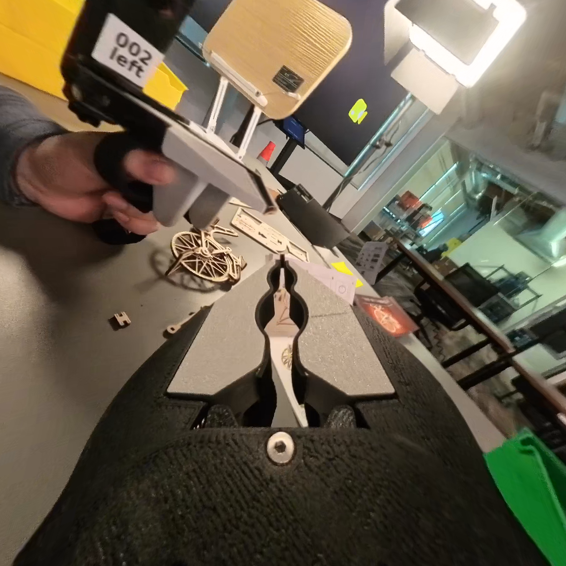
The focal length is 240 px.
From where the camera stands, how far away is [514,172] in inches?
147.76

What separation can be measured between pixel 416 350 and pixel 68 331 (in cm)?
55.6

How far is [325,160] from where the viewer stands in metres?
3.991

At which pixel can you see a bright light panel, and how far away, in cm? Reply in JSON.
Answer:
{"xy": [456, 39], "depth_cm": 41.6}

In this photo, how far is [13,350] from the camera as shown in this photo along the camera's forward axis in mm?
122

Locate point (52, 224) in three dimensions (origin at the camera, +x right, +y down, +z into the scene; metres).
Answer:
(-0.181, -0.046, 0.186)

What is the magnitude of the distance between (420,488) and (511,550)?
0.60 inches

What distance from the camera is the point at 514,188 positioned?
4.709 meters

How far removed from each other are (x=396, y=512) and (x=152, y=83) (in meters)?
0.514

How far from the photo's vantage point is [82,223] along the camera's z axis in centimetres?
20.4

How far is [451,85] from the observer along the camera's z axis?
0.627m

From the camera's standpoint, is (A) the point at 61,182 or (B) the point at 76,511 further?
(A) the point at 61,182

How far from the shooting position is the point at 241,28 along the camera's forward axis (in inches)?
22.47

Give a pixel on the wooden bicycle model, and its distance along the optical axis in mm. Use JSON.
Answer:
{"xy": [204, 256], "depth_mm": 248}

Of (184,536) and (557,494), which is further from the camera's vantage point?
(557,494)

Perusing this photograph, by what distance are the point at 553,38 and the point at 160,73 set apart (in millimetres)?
4362

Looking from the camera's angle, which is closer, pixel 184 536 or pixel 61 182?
pixel 184 536

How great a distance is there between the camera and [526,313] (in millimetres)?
4793

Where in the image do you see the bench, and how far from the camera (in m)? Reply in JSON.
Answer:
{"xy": [61, 352], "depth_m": 0.133}

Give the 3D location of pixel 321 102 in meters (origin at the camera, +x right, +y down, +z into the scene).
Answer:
(0.274, -1.279, 1.681)

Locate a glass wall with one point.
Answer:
(505, 220)
